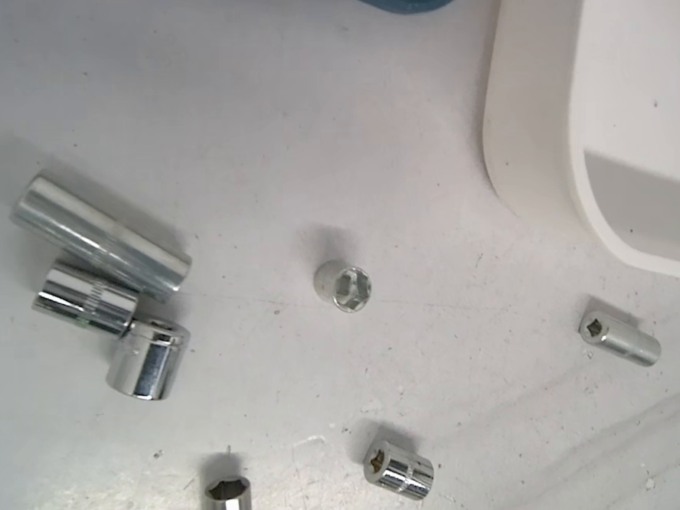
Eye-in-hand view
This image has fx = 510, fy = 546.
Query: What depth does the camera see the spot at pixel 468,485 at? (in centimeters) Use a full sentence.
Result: The spot at pixel 468,485 appears at a camera distance of 24.6 centimeters.
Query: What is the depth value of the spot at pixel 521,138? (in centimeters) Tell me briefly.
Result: The depth of the spot at pixel 521,138 is 18.3 centimeters.
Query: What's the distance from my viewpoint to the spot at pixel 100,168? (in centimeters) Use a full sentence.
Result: The range from the camera to the spot at pixel 100,168 is 16.6 centimeters.
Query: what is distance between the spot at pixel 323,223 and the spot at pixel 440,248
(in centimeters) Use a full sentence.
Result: The distance separating the spot at pixel 323,223 and the spot at pixel 440,248 is roughly 5.5 centimeters.
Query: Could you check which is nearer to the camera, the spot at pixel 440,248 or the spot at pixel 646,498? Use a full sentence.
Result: Comparing the spot at pixel 440,248 and the spot at pixel 646,498, the smaller distance from the camera belongs to the spot at pixel 440,248.
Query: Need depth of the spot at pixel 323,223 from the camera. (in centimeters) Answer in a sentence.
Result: The camera's distance to the spot at pixel 323,223 comes out to 19.7 centimeters.
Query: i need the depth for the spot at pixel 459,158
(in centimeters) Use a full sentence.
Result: From the look of it, the spot at pixel 459,158 is 21.8 centimeters from the camera.
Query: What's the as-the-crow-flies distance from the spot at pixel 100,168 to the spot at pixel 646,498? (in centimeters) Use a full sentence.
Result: The direct distance between the spot at pixel 100,168 and the spot at pixel 646,498 works out to 34.7 centimeters.
